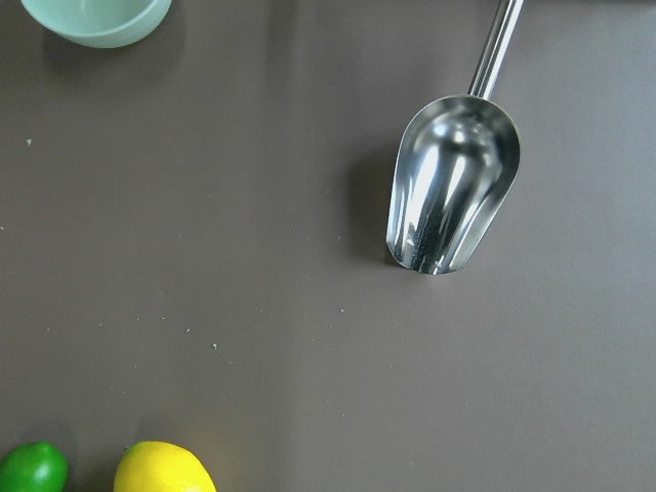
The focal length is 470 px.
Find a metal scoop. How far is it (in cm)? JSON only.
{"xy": [452, 185], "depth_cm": 39.5}
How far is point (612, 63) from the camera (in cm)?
42.6
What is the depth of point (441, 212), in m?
0.40
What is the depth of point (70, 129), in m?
0.43
